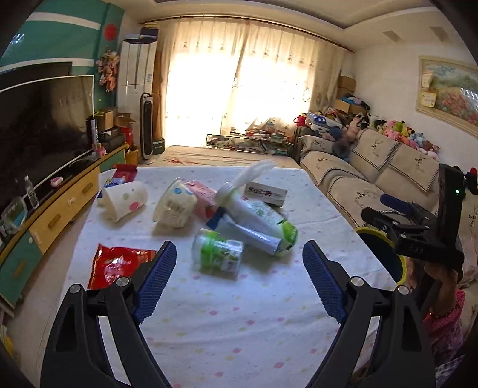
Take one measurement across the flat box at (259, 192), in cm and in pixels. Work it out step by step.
Physical size ≈ 7.4 cm
Opposite edges: (245, 189), (285, 199)
Size in pixels = √((285 − 245)² + (199 − 189)²) = 41 px
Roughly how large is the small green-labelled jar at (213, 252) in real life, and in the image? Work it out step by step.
Physical size ≈ 7.0 cm
Opposite edges: (191, 247), (241, 259)
Size in pixels = √((241 − 191)² + (259 − 247)²) = 51 px
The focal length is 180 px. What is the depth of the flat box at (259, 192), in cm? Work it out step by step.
Distance = focal length × physical size ÷ size in pixels = 180 × 7.4 ÷ 41 = 32.5 cm
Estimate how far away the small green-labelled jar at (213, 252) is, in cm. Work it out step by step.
Distance = focal length × physical size ÷ size in pixels = 180 × 7.0 ÷ 51 = 24.7 cm
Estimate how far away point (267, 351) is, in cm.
15.7
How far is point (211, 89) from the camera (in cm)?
241.7
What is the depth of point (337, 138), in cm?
207.7
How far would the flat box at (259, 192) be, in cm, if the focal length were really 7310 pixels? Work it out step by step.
Distance = focal length × physical size ÷ size in pixels = 7310 × 7.4 ÷ 41 = 1319.4 cm
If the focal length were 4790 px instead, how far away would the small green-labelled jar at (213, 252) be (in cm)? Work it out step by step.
Distance = focal length × physical size ÷ size in pixels = 4790 × 7.0 ÷ 51 = 657.5 cm
